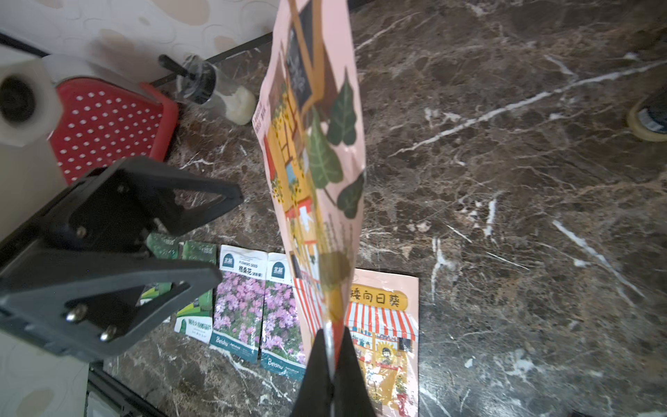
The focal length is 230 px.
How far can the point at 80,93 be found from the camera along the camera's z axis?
0.404 m

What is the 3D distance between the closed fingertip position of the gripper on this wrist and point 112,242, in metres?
0.158

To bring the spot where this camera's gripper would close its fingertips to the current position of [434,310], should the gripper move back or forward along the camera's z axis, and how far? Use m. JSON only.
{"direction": "forward", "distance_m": 0.183}

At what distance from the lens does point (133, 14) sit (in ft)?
1.500

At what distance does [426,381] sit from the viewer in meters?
0.276

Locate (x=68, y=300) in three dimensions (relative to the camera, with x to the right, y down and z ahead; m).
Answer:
(-0.125, 0.041, 0.110)

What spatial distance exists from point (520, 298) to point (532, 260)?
0.040 metres

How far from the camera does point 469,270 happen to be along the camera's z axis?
265 millimetres

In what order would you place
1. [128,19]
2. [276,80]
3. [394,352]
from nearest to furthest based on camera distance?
1. [276,80]
2. [394,352]
3. [128,19]

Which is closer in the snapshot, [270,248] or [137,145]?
[270,248]

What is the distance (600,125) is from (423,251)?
20.4 cm

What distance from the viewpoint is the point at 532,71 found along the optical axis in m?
0.254

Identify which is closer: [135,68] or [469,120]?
[469,120]

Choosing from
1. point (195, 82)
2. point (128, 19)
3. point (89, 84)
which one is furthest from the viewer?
point (128, 19)

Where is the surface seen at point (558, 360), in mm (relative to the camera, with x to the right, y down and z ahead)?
(220, 139, 226)

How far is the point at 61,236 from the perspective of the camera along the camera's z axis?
0.415 feet

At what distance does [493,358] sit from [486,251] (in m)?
0.106

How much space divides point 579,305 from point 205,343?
557 mm

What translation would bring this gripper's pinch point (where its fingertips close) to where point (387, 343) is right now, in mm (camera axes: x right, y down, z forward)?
(69, 111, 200)

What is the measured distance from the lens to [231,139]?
0.464 m

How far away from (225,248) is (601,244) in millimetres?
506

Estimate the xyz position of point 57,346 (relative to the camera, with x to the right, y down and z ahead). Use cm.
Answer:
(-14.7, 6.9, 12.4)

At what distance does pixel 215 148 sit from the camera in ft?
1.586

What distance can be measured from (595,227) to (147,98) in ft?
2.407

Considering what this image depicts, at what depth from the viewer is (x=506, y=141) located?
260 millimetres

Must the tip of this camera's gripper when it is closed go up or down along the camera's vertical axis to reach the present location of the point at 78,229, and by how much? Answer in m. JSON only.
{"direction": "up", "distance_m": 0.039}

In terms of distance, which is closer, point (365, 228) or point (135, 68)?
point (365, 228)
